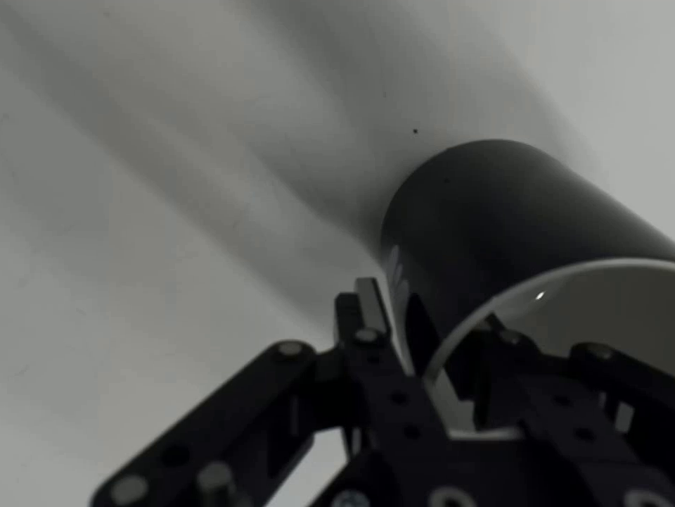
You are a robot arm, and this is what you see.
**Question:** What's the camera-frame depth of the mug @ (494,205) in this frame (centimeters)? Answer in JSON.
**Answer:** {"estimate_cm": 15.4}

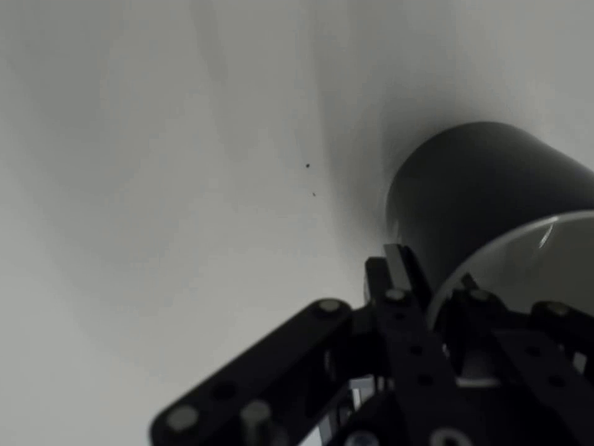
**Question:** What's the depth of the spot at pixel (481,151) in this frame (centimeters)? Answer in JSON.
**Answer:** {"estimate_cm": 15.5}

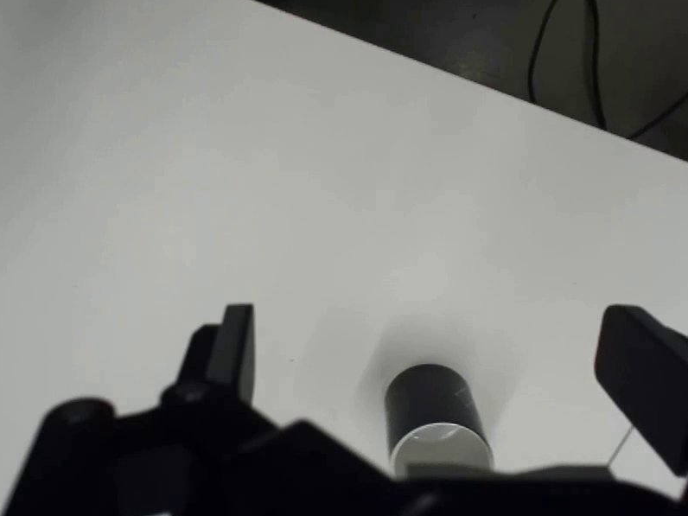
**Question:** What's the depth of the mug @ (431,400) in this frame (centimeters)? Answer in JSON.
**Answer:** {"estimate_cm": 54.0}

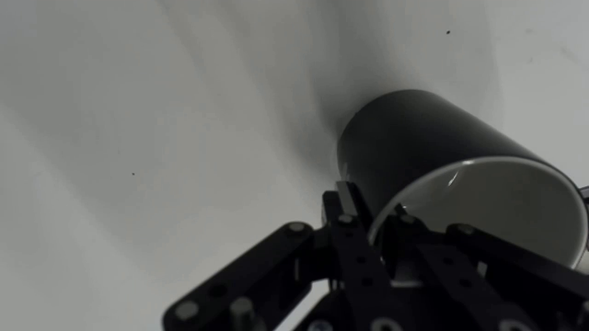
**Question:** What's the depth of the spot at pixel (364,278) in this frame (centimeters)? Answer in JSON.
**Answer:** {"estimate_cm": 9.1}

